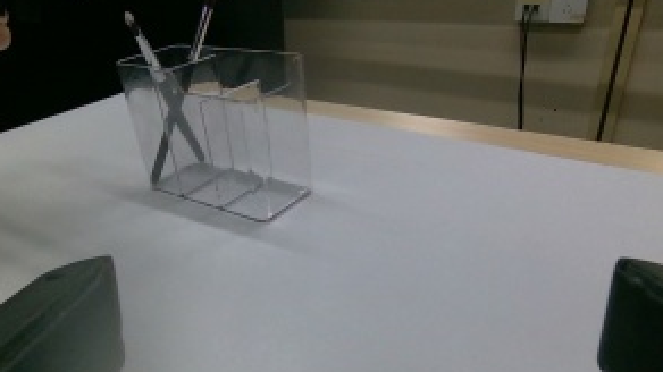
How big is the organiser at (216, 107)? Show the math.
True size ≈ 12.1 cm
Opposite edges: (208, 48), (220, 206)
Size in pixels = √((220 - 208)² + (206 - 48)²) = 158 px
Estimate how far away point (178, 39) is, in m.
1.170
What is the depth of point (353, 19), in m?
1.560
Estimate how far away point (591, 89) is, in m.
1.306
